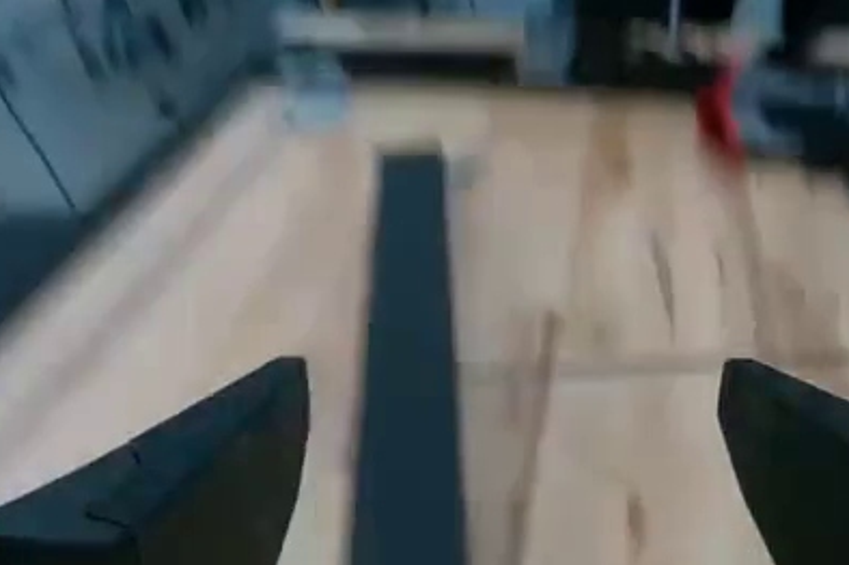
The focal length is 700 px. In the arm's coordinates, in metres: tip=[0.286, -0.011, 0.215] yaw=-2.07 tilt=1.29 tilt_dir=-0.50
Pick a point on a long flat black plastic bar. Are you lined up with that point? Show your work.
Long flat black plastic bar: at (408, 397)
Spot straight below the gripper: below the picture
Error right in the picture: about -0.042 m
Error up in the picture: about 0.171 m
Picture right, in the arm's axes = (cos(yaw), sin(yaw)) = (cos(-2.07), sin(-2.07)) = (-0.479, -0.878)
Picture up, in the arm's axes = (-sin(yaw), cos(yaw)) = (0.878, -0.479)
Move = error right * picture right + error up * picture up = -0.042 * (-0.479, -0.878) + 0.171 * (0.878, -0.479) = (0.170, -0.045) m
New position = tip + move = (0.286, -0.011) + (0.170, -0.045) = (0.456, -0.056) m
Length of the move = sqrt(0.170^2 + (-0.045)^2) = 0.176 m
Lined up (within 0.02 m)? 0.176 >= 0.02, so no
